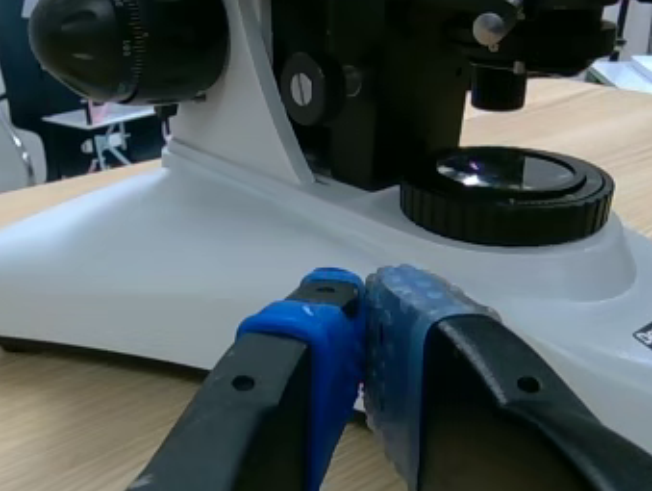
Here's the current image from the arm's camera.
**At what distance from the camera does point (2, 164) appear?**
~135.5 centimeters

**What distance separates point (647, 131) from the camera?**
~63.2 centimeters

**Need depth of point (158, 314) from the camera.**
~26.2 centimeters

**How far does the camera sit from point (635, 193)?**
~49.2 centimeters

**depth check: point (470, 378) vs point (227, 326), which is farther**
point (227, 326)

